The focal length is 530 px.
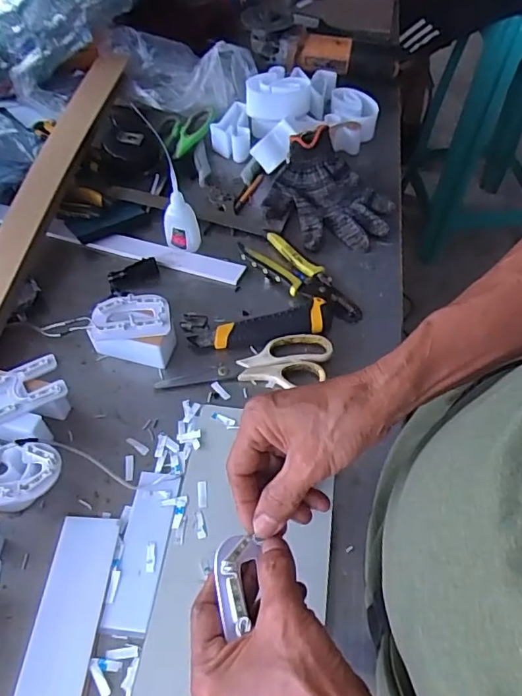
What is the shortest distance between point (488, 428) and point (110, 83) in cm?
84.8

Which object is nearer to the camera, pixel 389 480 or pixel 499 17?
pixel 389 480

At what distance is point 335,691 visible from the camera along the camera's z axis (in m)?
0.270

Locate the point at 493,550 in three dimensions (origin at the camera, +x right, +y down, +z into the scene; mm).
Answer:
(103, 90, 233)

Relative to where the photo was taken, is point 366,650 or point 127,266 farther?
point 127,266

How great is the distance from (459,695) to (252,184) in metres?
0.650

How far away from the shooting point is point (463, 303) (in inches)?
13.86

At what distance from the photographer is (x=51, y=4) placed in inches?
30.39

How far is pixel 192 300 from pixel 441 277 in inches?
45.53

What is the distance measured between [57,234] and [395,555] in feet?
1.907

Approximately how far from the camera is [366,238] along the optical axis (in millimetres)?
677

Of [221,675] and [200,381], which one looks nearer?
[221,675]

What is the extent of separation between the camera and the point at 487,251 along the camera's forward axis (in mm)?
1555

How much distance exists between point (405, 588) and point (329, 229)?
501 mm

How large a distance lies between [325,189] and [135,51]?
0.438 meters

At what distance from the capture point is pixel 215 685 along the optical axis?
0.289 metres

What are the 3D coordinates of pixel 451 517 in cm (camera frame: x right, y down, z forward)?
(9.6, 8.5, 26.5)

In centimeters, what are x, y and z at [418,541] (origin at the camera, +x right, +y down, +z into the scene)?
(8.5, 10.4, 28.2)

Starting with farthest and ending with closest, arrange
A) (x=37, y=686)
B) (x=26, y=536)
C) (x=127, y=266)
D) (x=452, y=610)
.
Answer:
(x=127, y=266)
(x=26, y=536)
(x=37, y=686)
(x=452, y=610)

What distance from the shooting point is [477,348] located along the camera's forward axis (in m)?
0.349

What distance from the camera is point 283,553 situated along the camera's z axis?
0.339 m

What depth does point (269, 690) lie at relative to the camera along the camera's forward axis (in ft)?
0.913

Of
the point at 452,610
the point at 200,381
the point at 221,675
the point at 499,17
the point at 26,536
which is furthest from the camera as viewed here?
the point at 499,17
